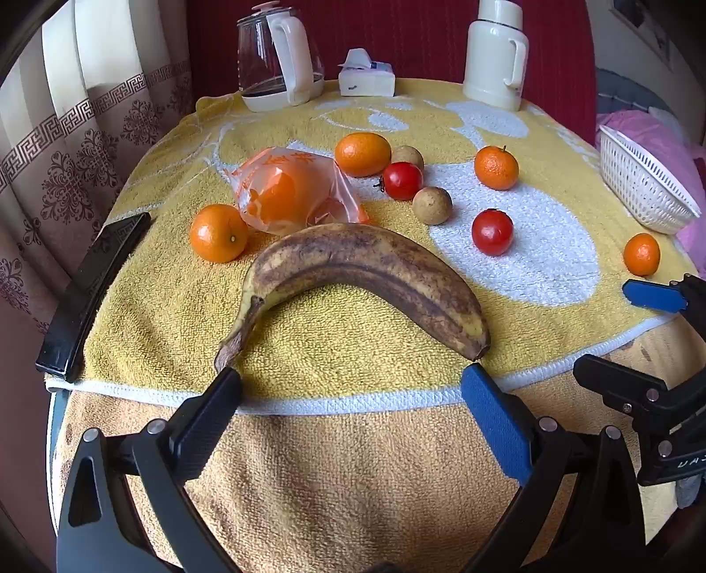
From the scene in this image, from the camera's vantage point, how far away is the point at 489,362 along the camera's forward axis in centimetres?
10.9

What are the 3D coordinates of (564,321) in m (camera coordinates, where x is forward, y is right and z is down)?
(0.115, 0.118, 0.017)

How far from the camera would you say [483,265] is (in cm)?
14.5

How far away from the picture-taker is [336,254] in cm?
12.3

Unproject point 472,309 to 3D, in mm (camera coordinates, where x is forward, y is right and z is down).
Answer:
(103, 50, 8)

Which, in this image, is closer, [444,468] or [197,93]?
[444,468]

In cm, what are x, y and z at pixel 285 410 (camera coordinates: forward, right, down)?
(10.4, -2.7, 5.0)

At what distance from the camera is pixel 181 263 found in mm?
158

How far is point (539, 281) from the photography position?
0.134 m

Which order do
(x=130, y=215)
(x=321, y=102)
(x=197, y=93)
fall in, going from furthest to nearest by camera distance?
(x=197, y=93)
(x=321, y=102)
(x=130, y=215)

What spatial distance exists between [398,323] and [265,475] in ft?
0.295

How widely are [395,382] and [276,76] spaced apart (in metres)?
0.449

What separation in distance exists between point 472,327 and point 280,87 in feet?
1.443

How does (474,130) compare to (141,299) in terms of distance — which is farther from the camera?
(474,130)

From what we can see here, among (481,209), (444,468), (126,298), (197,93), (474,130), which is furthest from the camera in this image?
(197,93)

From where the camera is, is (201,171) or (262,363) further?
(201,171)

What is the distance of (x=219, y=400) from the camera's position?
0.085 m

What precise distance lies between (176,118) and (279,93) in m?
0.572

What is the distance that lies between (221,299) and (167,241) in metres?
0.090

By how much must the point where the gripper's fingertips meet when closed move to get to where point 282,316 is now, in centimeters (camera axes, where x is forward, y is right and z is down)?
(0.0, -3.3, -2.2)

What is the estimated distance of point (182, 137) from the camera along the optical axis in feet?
1.037

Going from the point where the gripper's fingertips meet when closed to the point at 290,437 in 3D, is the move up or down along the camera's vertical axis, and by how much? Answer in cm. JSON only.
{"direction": "down", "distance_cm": 2.6}

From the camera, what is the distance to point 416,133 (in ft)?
0.859

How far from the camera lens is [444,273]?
4.36 inches

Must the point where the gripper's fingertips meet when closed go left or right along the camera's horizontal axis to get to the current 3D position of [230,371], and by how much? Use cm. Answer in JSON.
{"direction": "left", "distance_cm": 4.8}

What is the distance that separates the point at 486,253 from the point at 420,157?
0.095 m

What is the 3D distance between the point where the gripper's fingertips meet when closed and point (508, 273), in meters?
0.103
